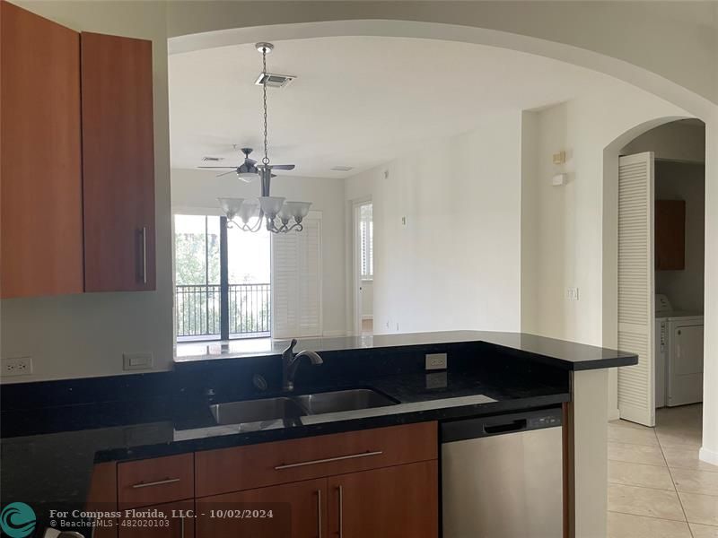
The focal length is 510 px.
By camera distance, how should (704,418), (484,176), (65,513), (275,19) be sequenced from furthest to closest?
(484,176) > (704,418) > (275,19) > (65,513)

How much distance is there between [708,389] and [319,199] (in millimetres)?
6572

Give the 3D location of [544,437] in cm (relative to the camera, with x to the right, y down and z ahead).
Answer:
(76, 69, 210)

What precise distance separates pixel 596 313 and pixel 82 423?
4000mm

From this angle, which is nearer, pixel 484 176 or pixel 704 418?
pixel 704 418

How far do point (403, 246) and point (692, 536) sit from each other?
192 inches

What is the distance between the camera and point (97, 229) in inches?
70.5

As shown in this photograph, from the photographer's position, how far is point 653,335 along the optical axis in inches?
168

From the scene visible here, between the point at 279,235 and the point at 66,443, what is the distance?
281 inches

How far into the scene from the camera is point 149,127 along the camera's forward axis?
1851mm

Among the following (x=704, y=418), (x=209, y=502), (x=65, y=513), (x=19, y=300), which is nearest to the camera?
(x=65, y=513)

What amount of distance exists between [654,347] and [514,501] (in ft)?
10.2

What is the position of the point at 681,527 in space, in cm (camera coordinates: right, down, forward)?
(175, 140, 276)

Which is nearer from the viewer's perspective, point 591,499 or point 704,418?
point 591,499

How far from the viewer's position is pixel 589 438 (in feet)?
7.14

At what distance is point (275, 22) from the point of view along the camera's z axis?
2.25 meters

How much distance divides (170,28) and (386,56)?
1796 mm

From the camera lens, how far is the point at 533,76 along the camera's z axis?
3.97 metres

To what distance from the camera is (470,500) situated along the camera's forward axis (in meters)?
1.96

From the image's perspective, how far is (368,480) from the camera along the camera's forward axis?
1819 mm

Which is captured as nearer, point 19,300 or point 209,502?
point 209,502

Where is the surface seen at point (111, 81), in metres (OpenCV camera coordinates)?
(-0.87, -0.66, 1.80)

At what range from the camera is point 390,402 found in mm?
2107
